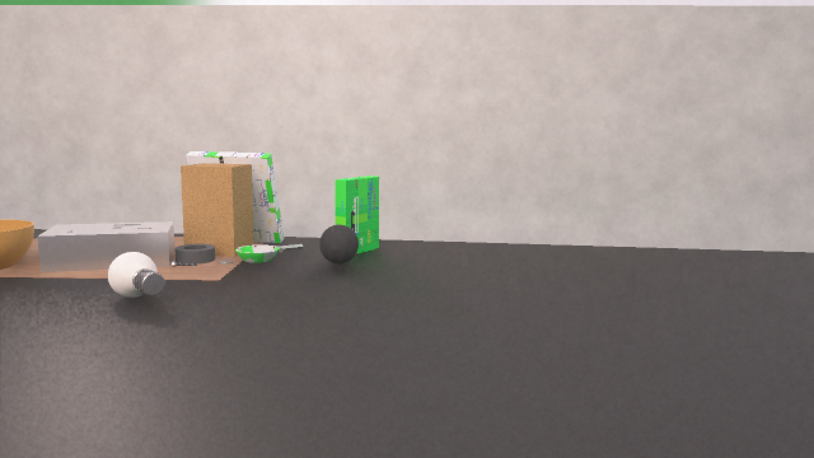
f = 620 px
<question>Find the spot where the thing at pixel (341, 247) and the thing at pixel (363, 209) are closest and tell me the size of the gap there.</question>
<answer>~1.1 centimeters</answer>
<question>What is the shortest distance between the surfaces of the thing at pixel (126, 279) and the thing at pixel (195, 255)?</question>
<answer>~13.8 centimeters</answer>
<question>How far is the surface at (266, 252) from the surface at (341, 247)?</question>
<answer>~11.1 centimeters</answer>
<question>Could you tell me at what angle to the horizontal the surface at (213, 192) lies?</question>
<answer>~90 deg</answer>
